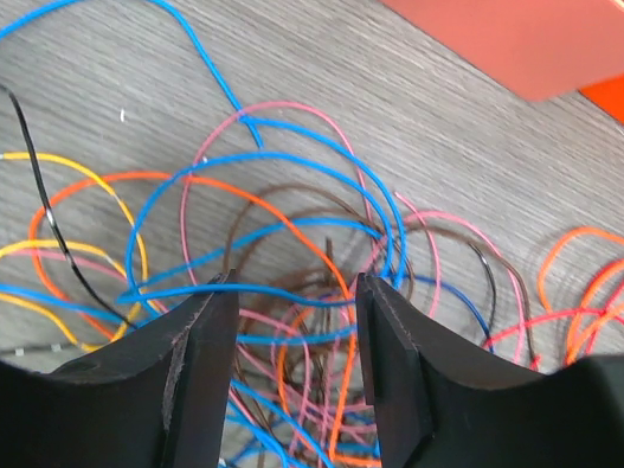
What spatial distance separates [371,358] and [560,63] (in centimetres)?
13.7

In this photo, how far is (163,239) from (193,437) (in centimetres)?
10.0

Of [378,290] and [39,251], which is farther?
[39,251]

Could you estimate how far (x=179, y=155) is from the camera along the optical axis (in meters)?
0.179

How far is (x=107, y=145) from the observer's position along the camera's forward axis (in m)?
0.173

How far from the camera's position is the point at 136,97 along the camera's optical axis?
0.175 meters

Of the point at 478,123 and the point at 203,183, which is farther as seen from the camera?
the point at 478,123

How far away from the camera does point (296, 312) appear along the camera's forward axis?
0.615ft

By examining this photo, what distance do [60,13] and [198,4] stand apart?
0.050 metres

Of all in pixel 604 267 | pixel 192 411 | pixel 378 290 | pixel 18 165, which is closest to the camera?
pixel 192 411

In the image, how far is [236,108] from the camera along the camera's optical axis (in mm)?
183

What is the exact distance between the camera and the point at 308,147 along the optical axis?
0.191m

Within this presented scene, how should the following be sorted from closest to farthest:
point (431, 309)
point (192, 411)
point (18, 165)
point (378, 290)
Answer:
point (192, 411) < point (378, 290) < point (18, 165) < point (431, 309)

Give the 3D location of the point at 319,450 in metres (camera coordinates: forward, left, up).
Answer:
(0.171, -0.003, -0.080)

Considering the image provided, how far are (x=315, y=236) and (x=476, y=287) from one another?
79 millimetres

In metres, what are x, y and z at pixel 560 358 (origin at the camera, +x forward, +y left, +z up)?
(0.221, -0.119, -0.059)

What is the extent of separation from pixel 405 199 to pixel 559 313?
84mm

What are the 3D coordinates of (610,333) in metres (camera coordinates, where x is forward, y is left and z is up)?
(0.228, -0.147, -0.049)

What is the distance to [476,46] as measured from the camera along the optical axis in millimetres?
195

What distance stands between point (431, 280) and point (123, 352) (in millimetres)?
147

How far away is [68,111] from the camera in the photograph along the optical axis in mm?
169

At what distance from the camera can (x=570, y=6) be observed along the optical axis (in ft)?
0.503

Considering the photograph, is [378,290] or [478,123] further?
[478,123]
